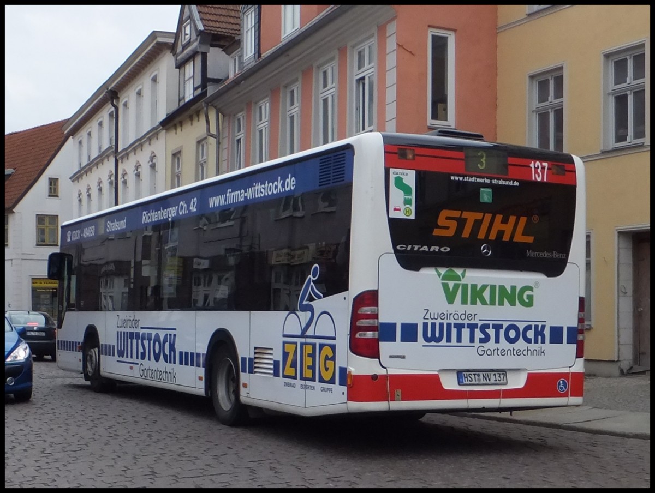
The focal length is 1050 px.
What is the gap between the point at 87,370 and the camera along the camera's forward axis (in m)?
18.1

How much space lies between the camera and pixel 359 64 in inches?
944

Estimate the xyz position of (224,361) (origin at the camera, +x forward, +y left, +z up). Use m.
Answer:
(12.56, 1.23, -1.37)

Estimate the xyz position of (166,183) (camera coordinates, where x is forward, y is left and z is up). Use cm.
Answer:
(3891, 597, 234)

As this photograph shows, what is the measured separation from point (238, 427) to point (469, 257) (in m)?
3.80

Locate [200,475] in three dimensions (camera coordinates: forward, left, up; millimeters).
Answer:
(8656, 1050, -1887)

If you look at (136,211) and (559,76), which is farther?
(559,76)

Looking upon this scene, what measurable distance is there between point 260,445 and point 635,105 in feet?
37.3

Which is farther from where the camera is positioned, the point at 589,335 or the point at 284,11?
the point at 284,11

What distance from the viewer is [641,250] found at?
19.0 meters

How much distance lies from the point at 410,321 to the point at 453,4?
13.8 m

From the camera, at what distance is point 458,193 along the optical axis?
32.6ft

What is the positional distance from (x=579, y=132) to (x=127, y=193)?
2802 centimetres

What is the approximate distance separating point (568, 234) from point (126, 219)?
7998 mm

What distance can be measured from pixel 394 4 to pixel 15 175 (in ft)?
160

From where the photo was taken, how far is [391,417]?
1344 centimetres

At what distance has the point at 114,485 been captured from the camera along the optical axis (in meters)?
8.18

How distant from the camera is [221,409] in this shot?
1253 cm

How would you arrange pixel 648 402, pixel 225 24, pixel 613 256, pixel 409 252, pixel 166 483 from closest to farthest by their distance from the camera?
pixel 166 483 → pixel 409 252 → pixel 648 402 → pixel 613 256 → pixel 225 24

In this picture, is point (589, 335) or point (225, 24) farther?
point (225, 24)

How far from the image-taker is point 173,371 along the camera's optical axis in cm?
1400

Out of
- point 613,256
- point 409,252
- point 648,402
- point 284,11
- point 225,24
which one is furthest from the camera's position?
point 225,24

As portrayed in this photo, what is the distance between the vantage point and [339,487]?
7973 millimetres
